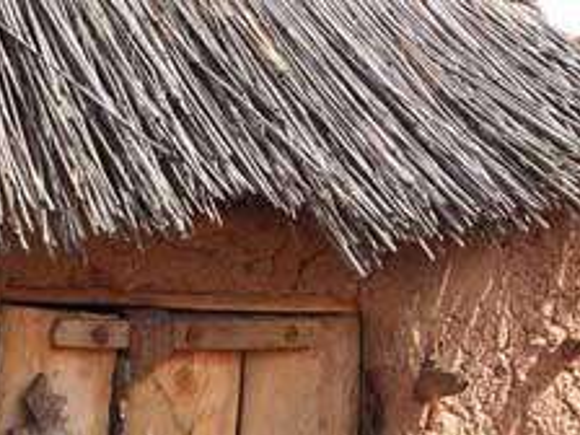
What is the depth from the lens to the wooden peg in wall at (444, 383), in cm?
441.8
